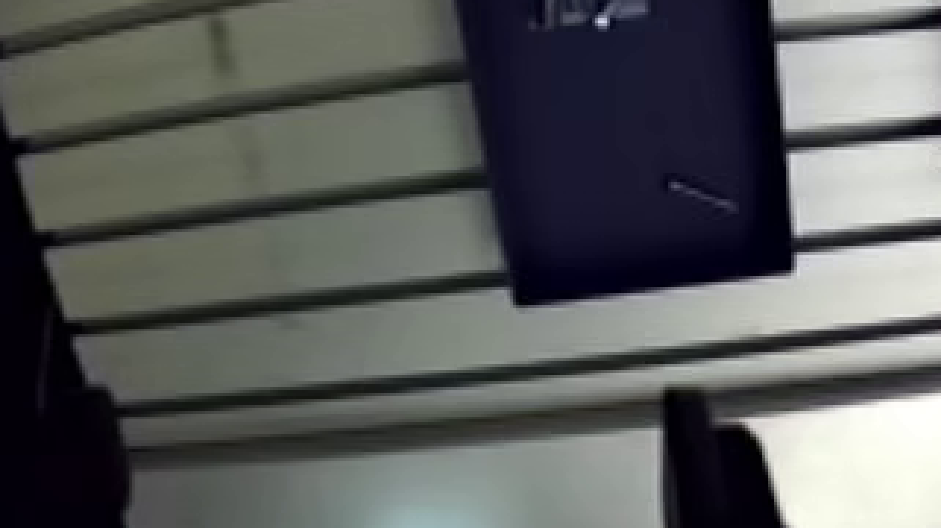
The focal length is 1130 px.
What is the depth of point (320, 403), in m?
0.558
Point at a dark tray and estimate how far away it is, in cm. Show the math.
Pixel: (628, 112)
Endpoints: (471, 65), (770, 25)
Span in the image = √((770 − 471)² + (65 − 25)²) = 302 px
Real span ≈ 12.7 cm
Depth = focal length × real span ÷ span in the image = 1130 × 12.7 ÷ 302 = 47.5 cm
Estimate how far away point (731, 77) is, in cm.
47.5
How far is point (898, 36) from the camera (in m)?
0.472
